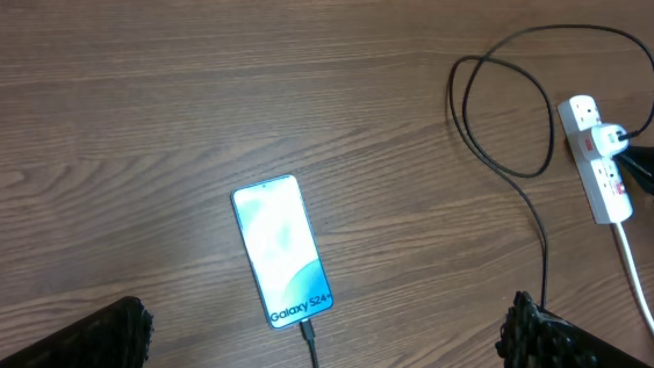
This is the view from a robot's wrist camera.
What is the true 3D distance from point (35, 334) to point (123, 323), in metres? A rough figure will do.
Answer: ~0.36 metres.
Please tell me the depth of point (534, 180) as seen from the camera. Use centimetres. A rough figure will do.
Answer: ~57 centimetres.
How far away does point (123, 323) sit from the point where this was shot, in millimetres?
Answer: ~86 millimetres.
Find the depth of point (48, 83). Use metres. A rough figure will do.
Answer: ~0.39 metres.
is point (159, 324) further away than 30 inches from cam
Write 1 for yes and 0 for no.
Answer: 0
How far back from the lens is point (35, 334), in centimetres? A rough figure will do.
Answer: ~34 centimetres.
